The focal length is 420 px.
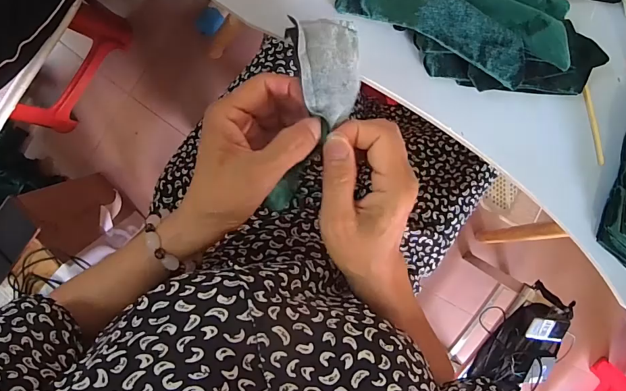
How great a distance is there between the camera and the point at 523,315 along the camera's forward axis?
82.3 cm

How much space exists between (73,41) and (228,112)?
766mm

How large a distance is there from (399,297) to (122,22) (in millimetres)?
919

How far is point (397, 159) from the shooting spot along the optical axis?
0.28 meters

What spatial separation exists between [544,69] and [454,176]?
27.0cm

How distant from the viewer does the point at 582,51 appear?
332mm

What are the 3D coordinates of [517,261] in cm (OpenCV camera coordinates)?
(61.3, 22.6, 114.9)

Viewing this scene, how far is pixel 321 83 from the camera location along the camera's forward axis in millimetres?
265

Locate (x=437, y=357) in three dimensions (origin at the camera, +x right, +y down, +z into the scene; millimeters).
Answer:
(124, 169, 389)

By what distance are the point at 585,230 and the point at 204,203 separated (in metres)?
0.40

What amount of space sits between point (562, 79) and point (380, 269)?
0.827 ft

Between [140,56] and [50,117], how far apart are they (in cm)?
27.6

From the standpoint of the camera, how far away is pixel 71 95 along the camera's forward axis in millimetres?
827

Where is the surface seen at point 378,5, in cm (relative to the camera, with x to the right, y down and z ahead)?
(5.4, -15.0, 30.5)

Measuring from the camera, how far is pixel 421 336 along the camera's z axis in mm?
369

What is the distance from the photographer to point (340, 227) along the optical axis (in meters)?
0.28

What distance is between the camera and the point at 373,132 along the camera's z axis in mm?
279

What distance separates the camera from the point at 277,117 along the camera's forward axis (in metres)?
0.31
